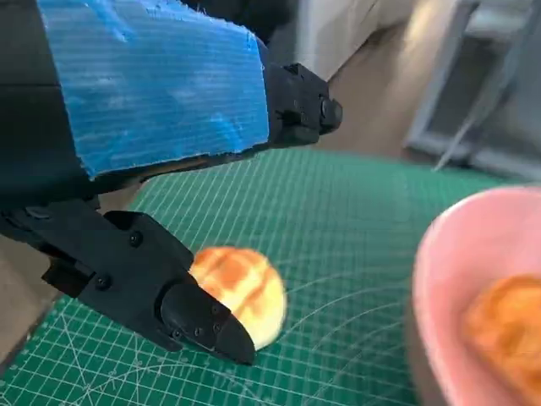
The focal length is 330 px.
* **pixel (292, 390) vs pixel (429, 339) closest:** pixel (429, 339)
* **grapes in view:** no
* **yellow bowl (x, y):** not in this picture
